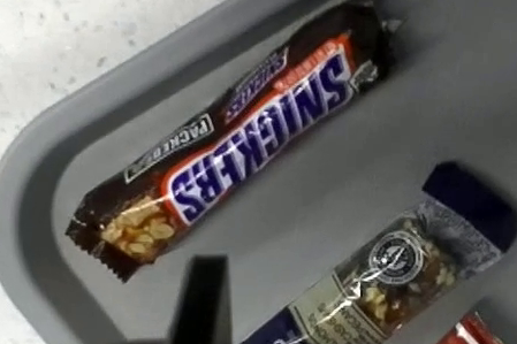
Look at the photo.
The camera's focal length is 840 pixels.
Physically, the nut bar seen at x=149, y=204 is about 5.2 inches in length.
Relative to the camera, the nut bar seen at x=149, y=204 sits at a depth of 11.3 inches.
